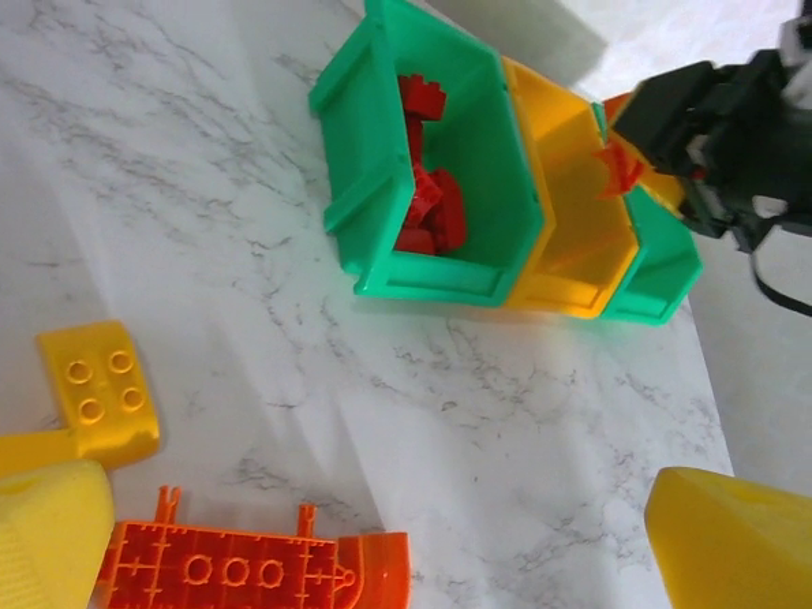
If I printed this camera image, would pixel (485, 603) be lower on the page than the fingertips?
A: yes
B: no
A: yes
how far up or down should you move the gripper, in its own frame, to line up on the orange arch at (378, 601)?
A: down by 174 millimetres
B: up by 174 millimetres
A: down by 174 millimetres
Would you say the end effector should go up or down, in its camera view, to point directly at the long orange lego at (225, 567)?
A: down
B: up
A: down
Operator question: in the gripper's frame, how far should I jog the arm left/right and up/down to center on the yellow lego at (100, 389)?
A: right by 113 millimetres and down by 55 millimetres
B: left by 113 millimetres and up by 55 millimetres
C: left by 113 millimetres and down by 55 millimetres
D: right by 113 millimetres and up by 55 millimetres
C: left by 113 millimetres and down by 55 millimetres
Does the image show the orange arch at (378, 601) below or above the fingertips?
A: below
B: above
A: below
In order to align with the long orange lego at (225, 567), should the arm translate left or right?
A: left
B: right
A: left
